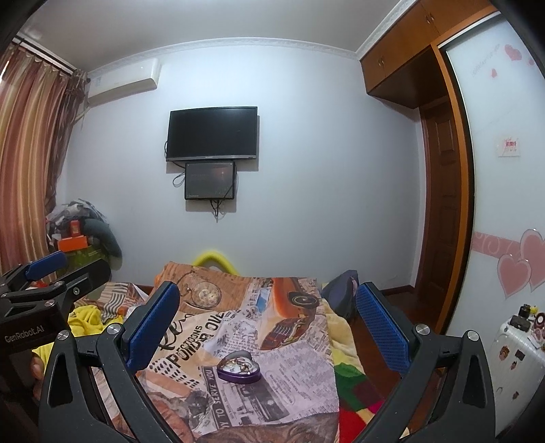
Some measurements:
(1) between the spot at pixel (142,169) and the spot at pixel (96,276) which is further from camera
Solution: The spot at pixel (142,169)
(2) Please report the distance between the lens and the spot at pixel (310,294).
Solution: 3.0 feet
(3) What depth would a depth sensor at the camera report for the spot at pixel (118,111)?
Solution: 4.7 feet
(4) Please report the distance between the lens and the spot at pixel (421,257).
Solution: 5.8 feet
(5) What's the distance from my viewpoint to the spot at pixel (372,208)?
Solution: 5.8 feet
